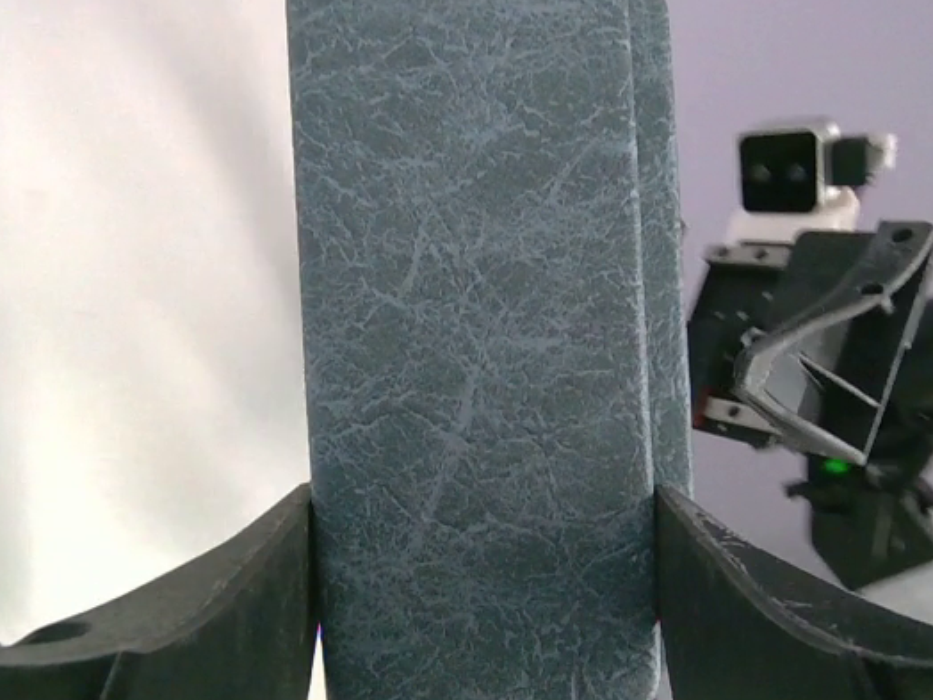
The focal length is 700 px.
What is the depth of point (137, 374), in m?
0.291
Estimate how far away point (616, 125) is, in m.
0.119
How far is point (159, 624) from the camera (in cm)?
7.7
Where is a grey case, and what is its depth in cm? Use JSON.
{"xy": [488, 337], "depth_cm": 11.8}
